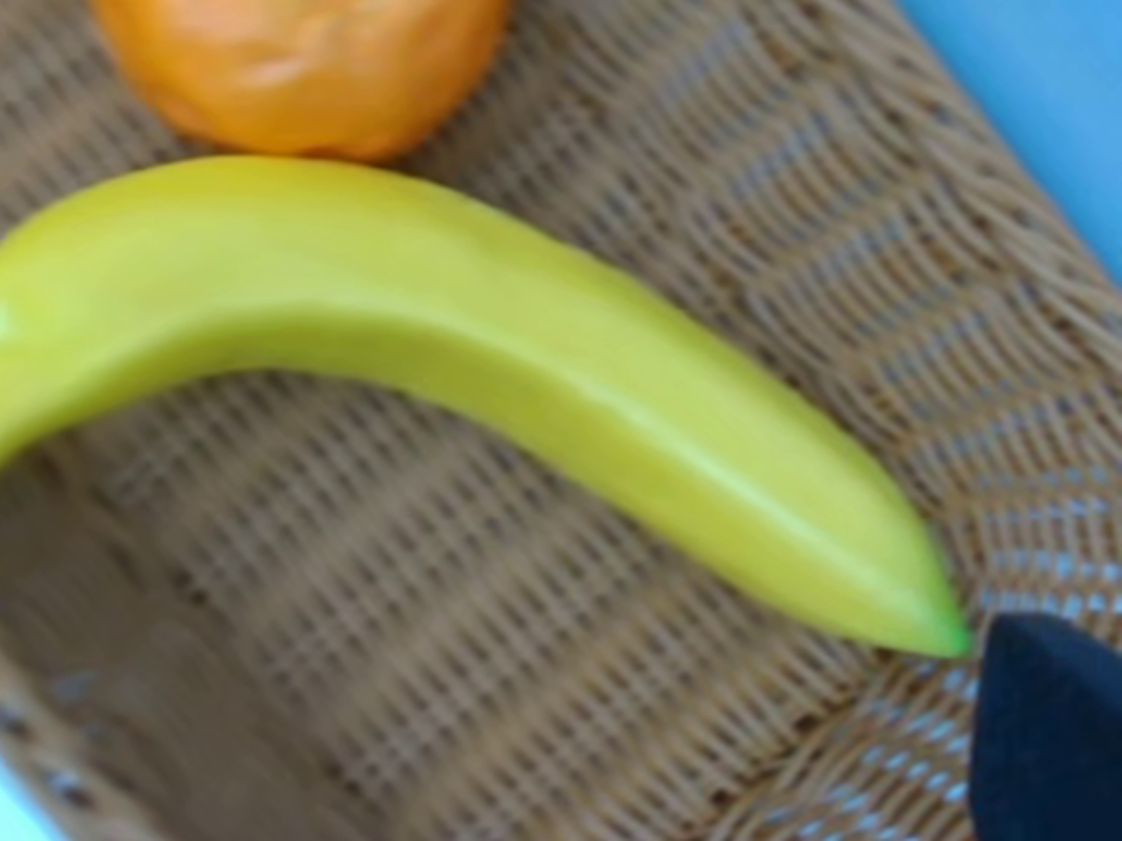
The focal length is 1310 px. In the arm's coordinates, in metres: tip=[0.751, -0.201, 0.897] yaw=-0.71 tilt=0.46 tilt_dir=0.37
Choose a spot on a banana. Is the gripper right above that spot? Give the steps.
Banana: pixel (425, 347)
Where the gripper would land: (273, 509)
Gap right in the image ≈ 0.020 m
Gap up in the image ≈ 0.033 m
Image right, in the arm's axes = (cos(yaw), sin(yaw)) = (cos(-0.71), sin(-0.71)) = (0.758, -0.652)
Image up, in the arm's axes = (-sin(yaw), cos(yaw)) = (0.652, 0.758)
Move = gap right · image right + gap up · image up = 0.020 · (0.758, -0.652) + 0.033 · (0.652, 0.758) = (0.037, 0.012) m
Goal = tip + move = (0.751, -0.201) + (0.037, 0.012) = (0.788, -0.189) m
Distance to move = √(0.037² + 0.012²) = 0.039 m
Lined up (within 0.02 m)? 0.039 ≥ 0.02, so no
